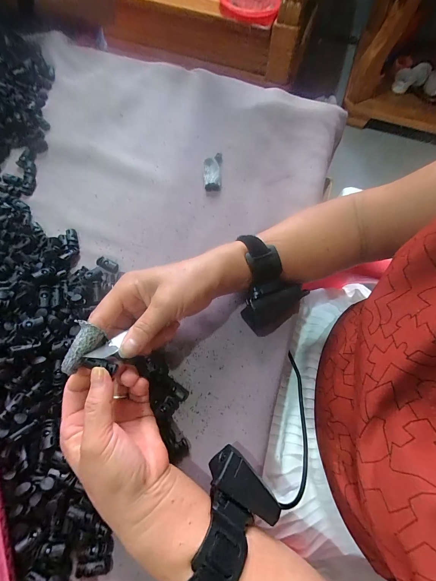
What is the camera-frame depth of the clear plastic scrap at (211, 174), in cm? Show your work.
Edge pixels: (217, 152), (217, 191)
Actual size across the line of sight ~ 6.0 cm
Size in the image = 191 - 152 = 39 px
Focal length ~ 270 px
Distance = focal length * actual size / size in the image = 270 * 6.0 / 39 = 41.5 cm
